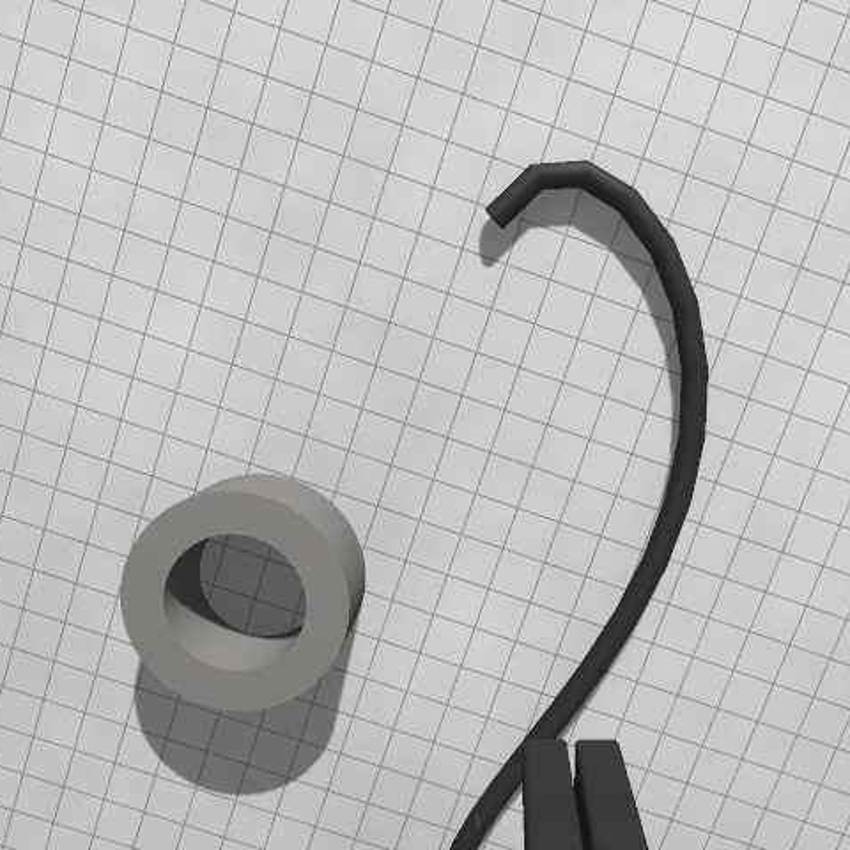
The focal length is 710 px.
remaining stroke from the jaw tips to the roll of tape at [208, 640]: 0.053 m
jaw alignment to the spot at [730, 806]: right by 0.048 m; down by 0.051 m
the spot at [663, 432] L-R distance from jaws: right by 0.028 m
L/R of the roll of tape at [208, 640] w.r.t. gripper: left
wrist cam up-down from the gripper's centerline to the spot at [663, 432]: up by 0.047 m
